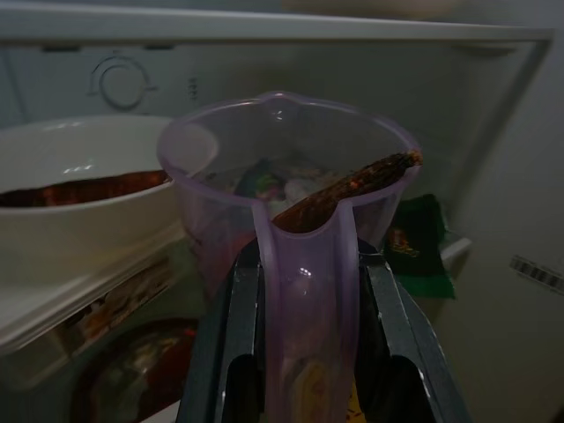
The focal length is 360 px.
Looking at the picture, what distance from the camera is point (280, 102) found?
0.583ft

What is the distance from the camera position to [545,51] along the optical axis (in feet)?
0.94

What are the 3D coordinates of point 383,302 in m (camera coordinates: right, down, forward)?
(0.020, 0.018, 0.071)

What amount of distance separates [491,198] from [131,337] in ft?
1.37

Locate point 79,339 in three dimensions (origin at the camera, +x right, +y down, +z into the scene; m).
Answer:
(-0.136, 0.085, 0.236)

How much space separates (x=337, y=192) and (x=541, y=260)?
316 millimetres

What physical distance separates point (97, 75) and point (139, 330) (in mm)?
293

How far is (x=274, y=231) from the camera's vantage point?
0.09 m

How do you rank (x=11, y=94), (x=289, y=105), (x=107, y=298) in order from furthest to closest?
(x=11, y=94), (x=107, y=298), (x=289, y=105)

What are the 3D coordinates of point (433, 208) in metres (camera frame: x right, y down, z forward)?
(0.147, -0.003, 0.355)

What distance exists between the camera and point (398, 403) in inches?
2.65

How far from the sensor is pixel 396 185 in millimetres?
103

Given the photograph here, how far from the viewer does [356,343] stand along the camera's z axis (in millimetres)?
79

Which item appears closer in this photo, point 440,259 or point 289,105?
point 289,105

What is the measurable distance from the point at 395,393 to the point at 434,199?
0.32 metres

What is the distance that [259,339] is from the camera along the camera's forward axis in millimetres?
68

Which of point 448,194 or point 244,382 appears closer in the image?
point 244,382

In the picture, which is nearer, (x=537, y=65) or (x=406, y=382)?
(x=406, y=382)

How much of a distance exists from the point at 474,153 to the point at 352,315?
0.33 meters

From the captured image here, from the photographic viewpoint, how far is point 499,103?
12.53 inches

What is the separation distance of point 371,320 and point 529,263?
1.113ft

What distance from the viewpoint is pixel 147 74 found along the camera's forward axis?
410 millimetres

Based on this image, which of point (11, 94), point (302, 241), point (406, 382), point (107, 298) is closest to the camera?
point (406, 382)
